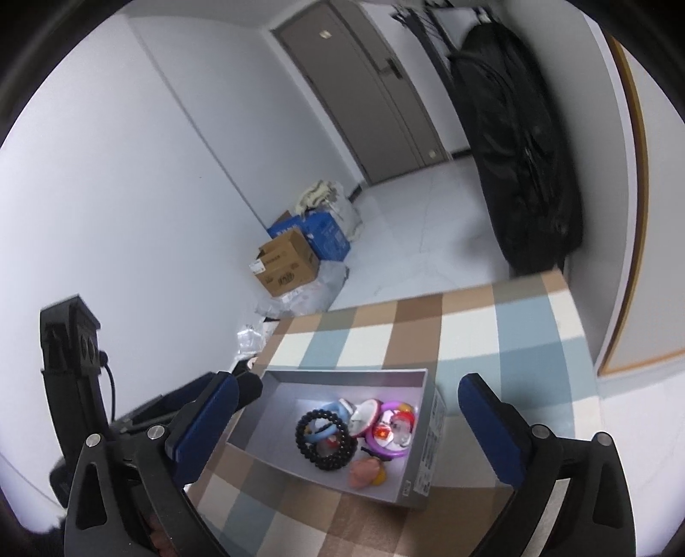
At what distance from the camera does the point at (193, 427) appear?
~6.4 cm
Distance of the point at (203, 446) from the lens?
~6.7 cm
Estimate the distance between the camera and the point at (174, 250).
~93.8 cm
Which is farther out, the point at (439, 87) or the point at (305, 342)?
The point at (439, 87)
